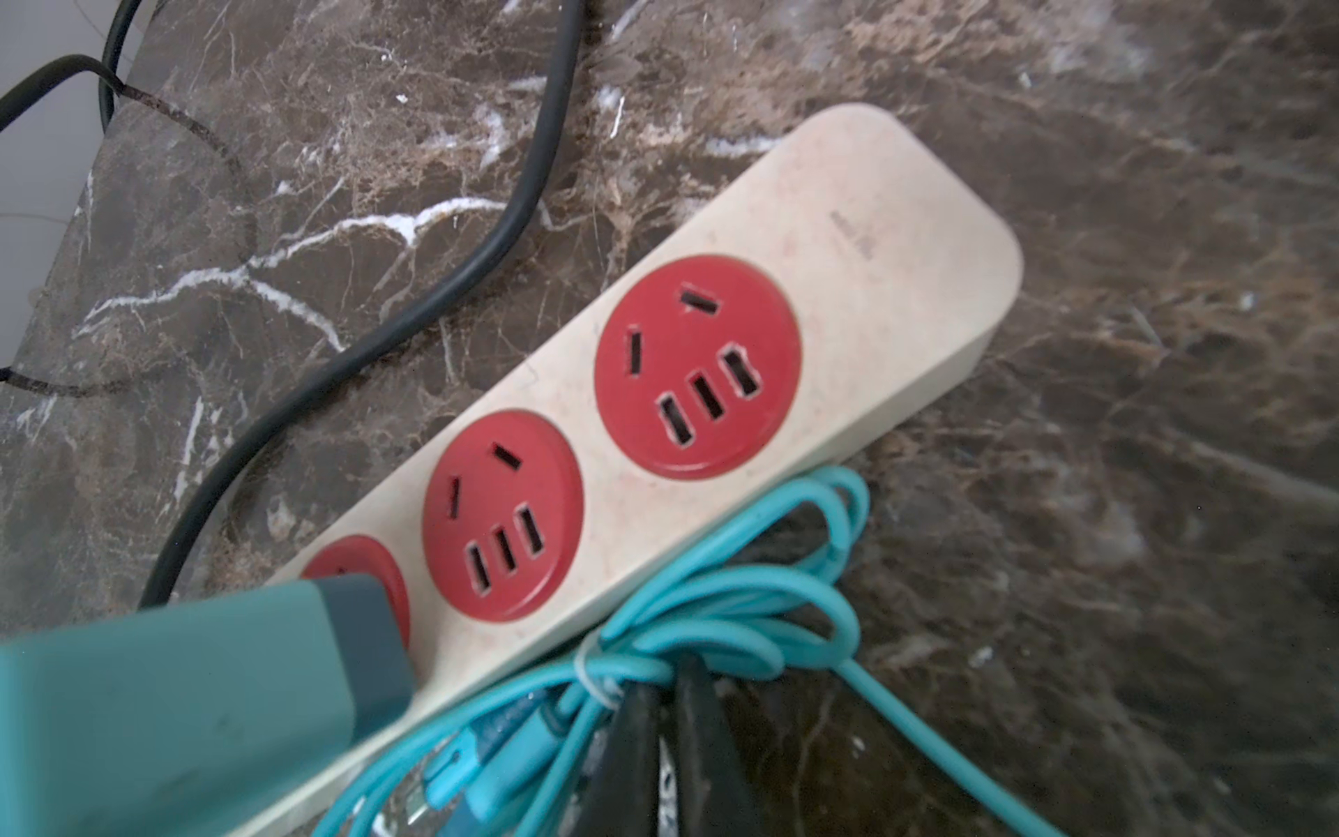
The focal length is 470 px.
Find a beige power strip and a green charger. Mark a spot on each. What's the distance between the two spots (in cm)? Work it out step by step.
Beige power strip: pixel (890, 259), depth ≈ 7.1 cm
Green charger: pixel (174, 713), depth ≈ 6.2 cm
Difference in the image plane ≈ 11.6 cm
Depth difference = 7.1 - 6.2 = 0.9 cm
Distance = √(difference in the image plane² + depth difference²) = √(11.6² + 0.9²) = 11.6 cm
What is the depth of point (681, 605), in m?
0.087
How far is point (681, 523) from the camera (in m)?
0.077
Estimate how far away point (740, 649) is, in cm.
8.3
